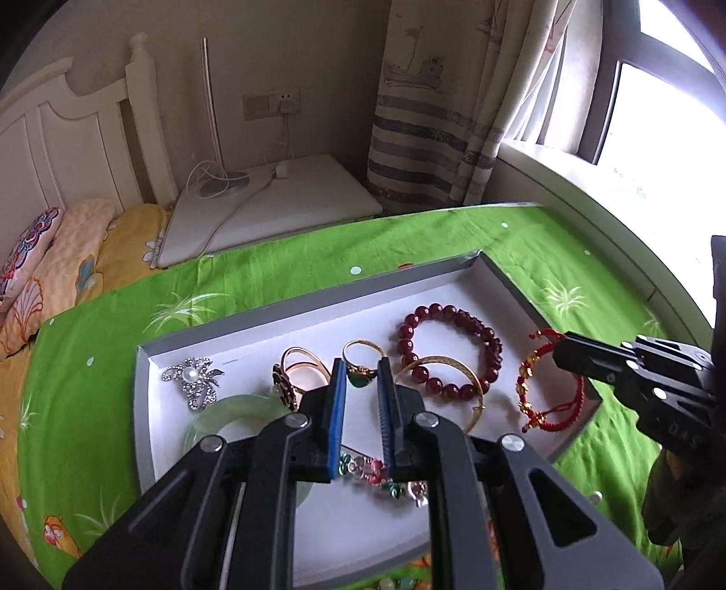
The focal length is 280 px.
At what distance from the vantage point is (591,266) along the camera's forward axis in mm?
289

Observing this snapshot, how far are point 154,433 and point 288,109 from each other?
88.6 cm

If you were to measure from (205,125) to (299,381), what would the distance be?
841mm

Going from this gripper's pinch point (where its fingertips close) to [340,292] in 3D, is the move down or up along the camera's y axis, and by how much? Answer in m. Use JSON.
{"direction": "up", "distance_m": 0.040}

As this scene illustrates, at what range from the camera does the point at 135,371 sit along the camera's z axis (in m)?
0.134

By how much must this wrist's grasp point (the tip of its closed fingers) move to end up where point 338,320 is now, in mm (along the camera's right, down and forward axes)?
(-17, -19, 77)

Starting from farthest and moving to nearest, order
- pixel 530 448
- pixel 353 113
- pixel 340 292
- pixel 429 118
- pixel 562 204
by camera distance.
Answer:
pixel 353 113 → pixel 429 118 → pixel 562 204 → pixel 340 292 → pixel 530 448

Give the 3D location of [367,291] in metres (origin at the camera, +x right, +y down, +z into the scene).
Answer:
(0.004, -0.005, 0.208)

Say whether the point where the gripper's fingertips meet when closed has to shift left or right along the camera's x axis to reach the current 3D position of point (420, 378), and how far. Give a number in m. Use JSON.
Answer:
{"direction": "right", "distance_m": 0.038}

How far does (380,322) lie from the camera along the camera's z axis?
209 mm

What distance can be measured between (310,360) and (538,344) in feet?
0.577

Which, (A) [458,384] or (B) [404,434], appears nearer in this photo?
(B) [404,434]

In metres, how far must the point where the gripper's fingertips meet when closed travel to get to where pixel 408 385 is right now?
0.059

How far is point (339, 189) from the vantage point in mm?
667

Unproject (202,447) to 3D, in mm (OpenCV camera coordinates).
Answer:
(-45, 42, 61)

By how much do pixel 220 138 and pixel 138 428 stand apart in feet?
2.789

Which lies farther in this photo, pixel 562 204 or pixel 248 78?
pixel 248 78

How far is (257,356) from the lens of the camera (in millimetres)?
185

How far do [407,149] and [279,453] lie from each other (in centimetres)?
68.2

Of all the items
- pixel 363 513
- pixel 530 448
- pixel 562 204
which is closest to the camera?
pixel 530 448

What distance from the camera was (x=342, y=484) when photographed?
13.2cm

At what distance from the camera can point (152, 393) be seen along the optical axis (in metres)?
0.145

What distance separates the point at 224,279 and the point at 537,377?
27.7cm

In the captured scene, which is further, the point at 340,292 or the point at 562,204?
the point at 562,204

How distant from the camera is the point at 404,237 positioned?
0.953 ft

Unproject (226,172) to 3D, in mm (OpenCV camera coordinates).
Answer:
(-432, -403, 749)

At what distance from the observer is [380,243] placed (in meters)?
0.281
